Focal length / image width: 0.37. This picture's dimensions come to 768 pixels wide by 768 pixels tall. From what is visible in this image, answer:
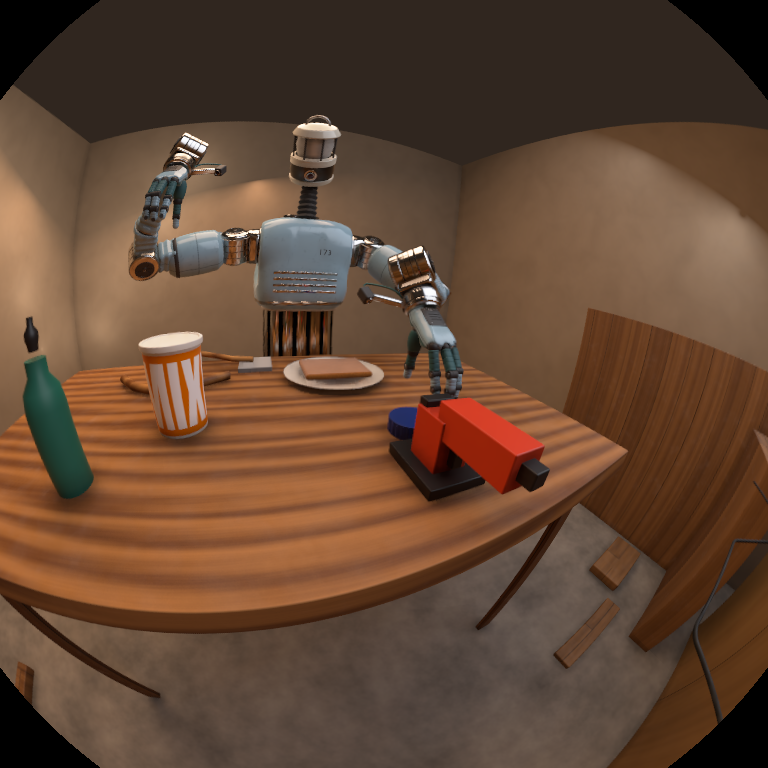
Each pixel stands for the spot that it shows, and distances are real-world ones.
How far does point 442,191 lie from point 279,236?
2533 mm

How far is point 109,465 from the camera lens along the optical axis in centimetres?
26.6

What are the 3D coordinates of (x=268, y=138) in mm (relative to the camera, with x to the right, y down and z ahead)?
(-981, -2084, 1671)

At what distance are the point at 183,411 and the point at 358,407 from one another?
31.8 cm

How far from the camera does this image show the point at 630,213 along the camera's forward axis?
1085 millimetres

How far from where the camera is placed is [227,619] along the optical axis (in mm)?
159

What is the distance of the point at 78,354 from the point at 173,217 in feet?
8.822

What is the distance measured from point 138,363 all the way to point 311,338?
2198 millimetres

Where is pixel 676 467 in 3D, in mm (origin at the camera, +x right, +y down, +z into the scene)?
(1408, 402, 825)

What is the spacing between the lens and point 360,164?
6.804 feet

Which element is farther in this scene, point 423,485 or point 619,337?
point 619,337

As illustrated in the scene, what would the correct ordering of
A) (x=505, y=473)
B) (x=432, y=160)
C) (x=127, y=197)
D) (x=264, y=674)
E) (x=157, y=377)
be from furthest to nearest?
(x=432, y=160), (x=127, y=197), (x=264, y=674), (x=157, y=377), (x=505, y=473)

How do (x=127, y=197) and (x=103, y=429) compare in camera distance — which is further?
(x=127, y=197)

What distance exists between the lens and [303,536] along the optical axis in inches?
9.93

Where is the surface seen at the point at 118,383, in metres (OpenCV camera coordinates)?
(-0.675, -0.001, 0.511)

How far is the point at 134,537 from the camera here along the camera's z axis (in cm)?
18.7

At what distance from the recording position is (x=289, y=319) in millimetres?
828

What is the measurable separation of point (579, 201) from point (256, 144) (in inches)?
100.99

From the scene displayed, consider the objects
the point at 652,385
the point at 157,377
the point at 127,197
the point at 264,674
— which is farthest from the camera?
the point at 127,197

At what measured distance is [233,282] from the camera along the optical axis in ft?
6.756

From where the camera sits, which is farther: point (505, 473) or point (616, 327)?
point (616, 327)

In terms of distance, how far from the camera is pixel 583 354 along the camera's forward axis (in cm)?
135.7

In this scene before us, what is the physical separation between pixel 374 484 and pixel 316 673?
0.813 m
